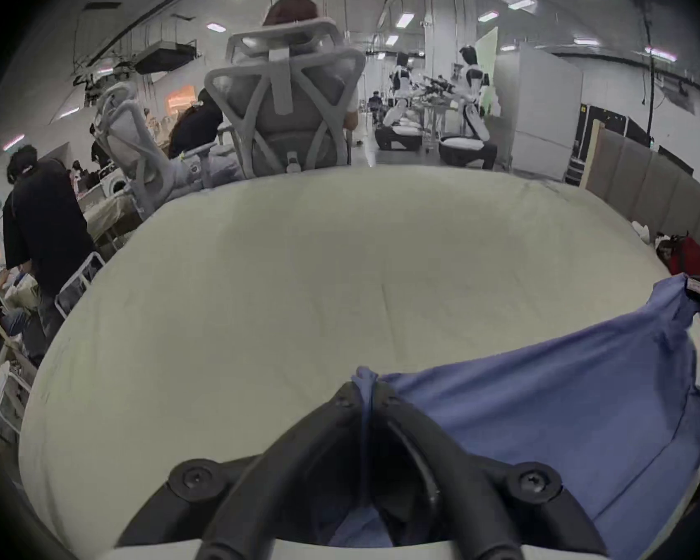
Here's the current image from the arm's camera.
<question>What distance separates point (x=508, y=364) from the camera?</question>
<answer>Point (x=508, y=364) sits about 18.1 cm away.</answer>
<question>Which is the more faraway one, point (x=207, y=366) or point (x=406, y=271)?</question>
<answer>Point (x=406, y=271) is the farther one.</answer>
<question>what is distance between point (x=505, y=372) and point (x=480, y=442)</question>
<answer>Looks like 7.2 cm.</answer>
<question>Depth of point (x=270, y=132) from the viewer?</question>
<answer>It's about 73.8 cm away.</answer>
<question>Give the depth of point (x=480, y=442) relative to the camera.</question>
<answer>13.8 cm, roughly.</answer>
